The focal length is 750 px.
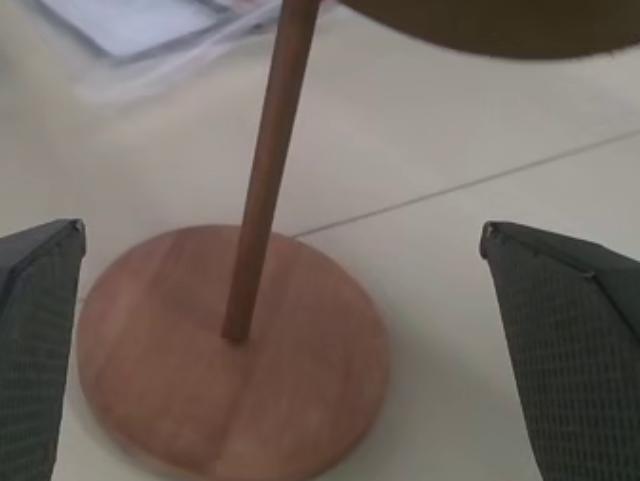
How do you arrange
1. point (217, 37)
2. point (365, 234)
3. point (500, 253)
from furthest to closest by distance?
point (217, 37)
point (365, 234)
point (500, 253)

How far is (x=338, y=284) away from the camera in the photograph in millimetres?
366

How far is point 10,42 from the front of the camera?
1.541ft

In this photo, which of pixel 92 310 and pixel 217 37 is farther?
pixel 217 37

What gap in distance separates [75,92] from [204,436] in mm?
245

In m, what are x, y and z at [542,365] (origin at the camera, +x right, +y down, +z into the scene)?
(0.025, 0.014, 0.092)

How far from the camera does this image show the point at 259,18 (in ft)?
1.68

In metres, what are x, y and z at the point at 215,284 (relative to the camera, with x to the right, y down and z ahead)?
(-0.049, 0.020, 0.352)

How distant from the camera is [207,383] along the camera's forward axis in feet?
1.04

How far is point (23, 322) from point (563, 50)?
0.10m

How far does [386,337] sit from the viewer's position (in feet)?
1.15

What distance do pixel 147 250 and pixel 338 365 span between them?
4.18 inches

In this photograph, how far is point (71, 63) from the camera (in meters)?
0.46

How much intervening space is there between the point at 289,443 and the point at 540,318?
22.9 cm

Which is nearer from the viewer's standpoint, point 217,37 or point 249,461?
point 249,461

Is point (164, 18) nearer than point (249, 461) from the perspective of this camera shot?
No

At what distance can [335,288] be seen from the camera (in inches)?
14.33

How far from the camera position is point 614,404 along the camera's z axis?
0.08 meters

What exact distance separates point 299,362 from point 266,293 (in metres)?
0.04

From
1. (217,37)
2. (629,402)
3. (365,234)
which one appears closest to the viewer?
(629,402)

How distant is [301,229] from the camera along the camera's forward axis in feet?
1.31

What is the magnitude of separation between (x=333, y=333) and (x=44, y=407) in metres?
0.27

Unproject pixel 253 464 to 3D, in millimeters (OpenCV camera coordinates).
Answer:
(-26, 87, 296)
